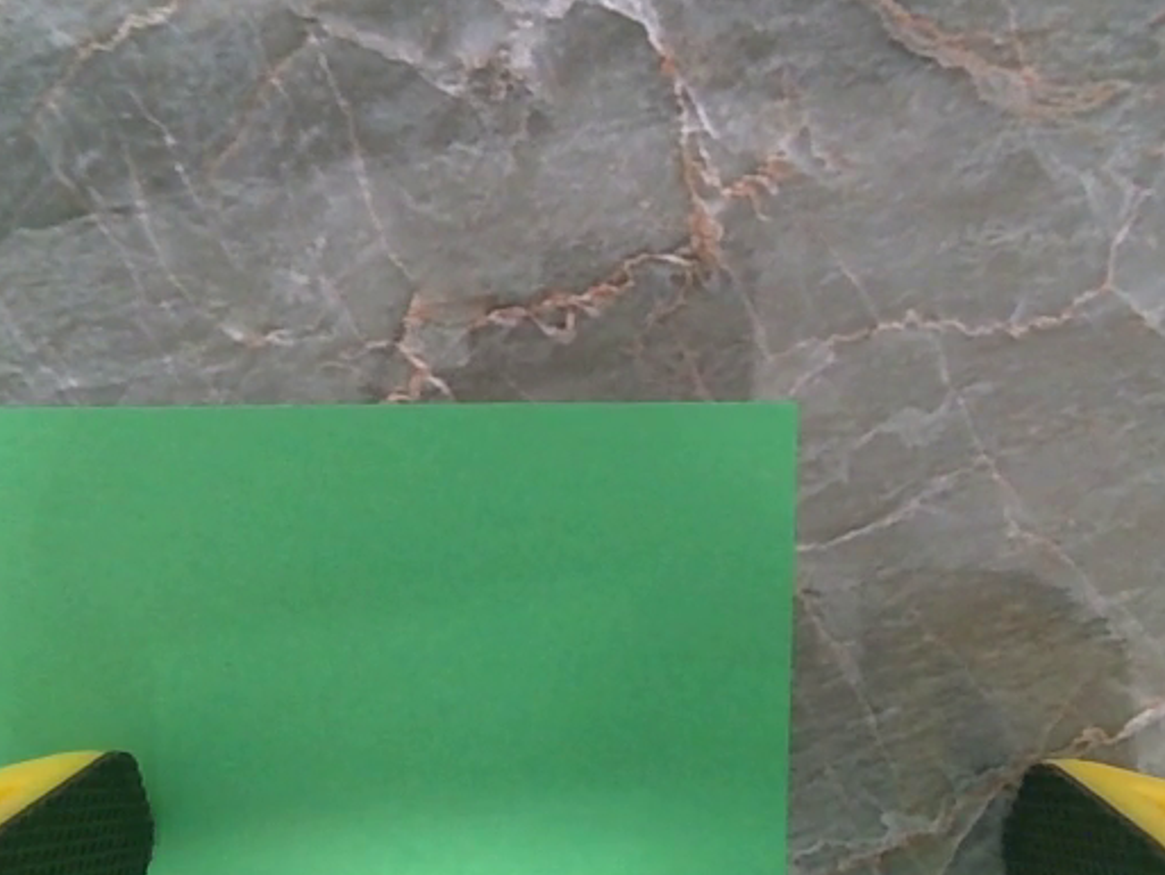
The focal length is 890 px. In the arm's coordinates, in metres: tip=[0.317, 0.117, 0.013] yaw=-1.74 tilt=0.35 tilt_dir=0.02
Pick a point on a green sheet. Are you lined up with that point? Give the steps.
Green sheet: pixel (437, 671)
Spot straight below the gripper: (578, 792)
Offset right in the image ~ -0.015 m
Offset up in the image ~ 0.014 m
Image right, in the arm's axes = (cos(yaw), sin(yaw)) = (cos(-1.74), sin(-1.74)) = (-0.168, -0.986)
Image up, in the arm's axes = (-sin(yaw), cos(yaw)) = (0.986, -0.168)
Move = offset right * image right + offset up * image up = -0.015 * (-0.168, -0.986) + 0.014 * (0.986, -0.168) = (0.016, 0.012) m
New position = tip + move = (0.317, 0.117) + (0.016, 0.012) = (0.333, 0.129) m
Distance to move = sqrt(0.016**2 + 0.012**2) = 0.02000 m
Lined up (within 0.02 m)? 0.02000 >= 0.02, so no
